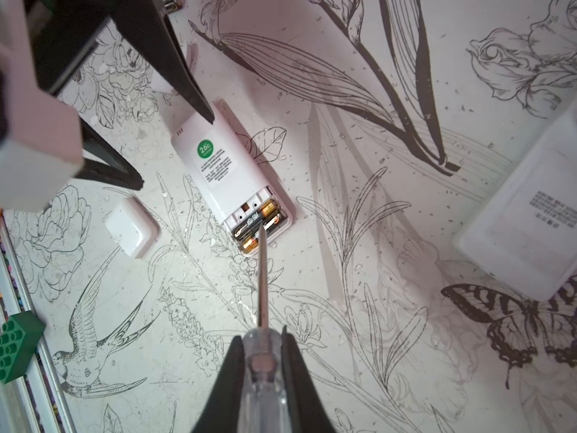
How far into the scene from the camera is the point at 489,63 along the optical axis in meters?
0.189

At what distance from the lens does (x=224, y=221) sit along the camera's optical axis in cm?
20.2

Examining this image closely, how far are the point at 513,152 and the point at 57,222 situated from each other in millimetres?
433

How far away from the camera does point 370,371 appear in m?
0.194

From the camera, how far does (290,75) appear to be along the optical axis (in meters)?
0.214

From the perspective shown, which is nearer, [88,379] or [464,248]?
[464,248]

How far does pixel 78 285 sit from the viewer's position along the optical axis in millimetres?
248

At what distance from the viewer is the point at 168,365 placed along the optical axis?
8.81 inches

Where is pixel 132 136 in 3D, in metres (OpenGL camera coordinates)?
(-0.169, 0.080, -0.243)

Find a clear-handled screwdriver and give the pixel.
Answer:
(262, 285)

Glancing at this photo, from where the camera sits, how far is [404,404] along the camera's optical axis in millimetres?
189

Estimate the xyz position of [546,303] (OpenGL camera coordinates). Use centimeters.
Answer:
(16.3, -5.2, -17.8)

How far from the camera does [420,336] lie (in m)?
0.189

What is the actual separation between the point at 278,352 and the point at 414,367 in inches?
5.96

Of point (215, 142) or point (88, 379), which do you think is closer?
point (215, 142)

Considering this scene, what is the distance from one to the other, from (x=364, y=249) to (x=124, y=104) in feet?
0.921

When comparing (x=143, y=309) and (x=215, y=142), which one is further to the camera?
(x=143, y=309)

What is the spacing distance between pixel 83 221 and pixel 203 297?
0.168 meters
